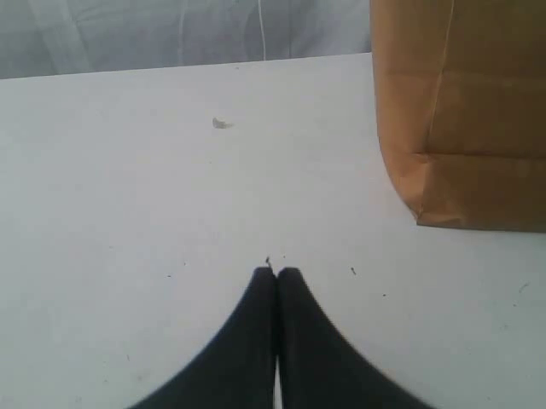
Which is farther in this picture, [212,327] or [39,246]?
[39,246]

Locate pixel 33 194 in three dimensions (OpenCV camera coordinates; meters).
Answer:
(-0.238, 0.009, 0.423)

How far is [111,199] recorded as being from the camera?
0.41 meters

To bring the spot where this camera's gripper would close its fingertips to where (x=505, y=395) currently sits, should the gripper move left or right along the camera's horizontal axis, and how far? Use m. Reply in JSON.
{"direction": "right", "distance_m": 0.132}

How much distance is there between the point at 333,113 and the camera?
56.2cm

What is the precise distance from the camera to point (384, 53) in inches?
12.82

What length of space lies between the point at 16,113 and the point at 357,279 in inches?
20.80

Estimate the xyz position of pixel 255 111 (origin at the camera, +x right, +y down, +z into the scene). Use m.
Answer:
(-0.022, -0.102, 0.575)

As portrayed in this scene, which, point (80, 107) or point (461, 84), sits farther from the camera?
point (80, 107)

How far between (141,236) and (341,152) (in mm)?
236

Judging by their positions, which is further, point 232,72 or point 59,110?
point 232,72

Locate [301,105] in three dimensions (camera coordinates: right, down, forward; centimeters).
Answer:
(4.2, -11.3, 58.9)

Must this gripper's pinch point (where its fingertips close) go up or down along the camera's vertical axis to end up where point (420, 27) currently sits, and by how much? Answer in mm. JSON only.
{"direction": "up", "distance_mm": 143}

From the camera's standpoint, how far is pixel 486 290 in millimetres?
306

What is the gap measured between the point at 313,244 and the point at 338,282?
0.05 meters

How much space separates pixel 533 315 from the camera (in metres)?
0.29

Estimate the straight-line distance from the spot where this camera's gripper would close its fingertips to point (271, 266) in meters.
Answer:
0.21

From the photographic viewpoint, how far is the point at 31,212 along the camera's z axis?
15.72 inches

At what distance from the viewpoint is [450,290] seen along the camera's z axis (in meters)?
0.31

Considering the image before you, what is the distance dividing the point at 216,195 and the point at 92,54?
0.52 meters

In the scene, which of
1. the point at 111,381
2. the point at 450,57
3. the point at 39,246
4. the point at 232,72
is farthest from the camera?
the point at 232,72

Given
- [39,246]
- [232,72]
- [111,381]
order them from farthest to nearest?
[232,72], [39,246], [111,381]

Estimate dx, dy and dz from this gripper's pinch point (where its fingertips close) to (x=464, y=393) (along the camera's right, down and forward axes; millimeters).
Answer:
(109, 88, 125)

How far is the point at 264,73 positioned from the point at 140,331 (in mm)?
506

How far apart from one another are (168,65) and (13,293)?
0.57 meters

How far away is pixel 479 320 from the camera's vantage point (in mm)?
285

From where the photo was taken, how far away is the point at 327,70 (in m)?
0.70
